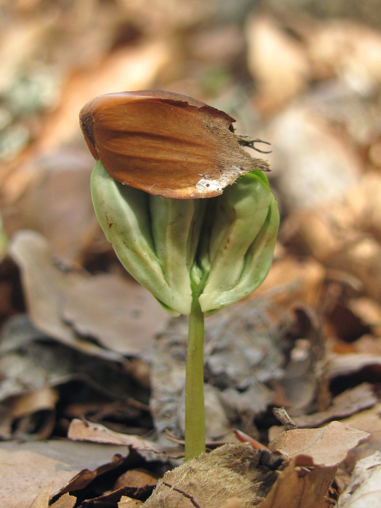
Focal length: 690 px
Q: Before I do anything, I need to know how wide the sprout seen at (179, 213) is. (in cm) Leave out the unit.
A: 1.4
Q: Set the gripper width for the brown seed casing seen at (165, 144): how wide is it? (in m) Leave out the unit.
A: 0.008
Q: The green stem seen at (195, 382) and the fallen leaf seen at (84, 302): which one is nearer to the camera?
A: green stem
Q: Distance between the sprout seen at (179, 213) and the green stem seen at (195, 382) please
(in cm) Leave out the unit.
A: 1.5
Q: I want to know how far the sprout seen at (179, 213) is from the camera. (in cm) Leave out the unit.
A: 5.7
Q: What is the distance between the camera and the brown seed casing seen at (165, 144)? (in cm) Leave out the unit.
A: 5.5
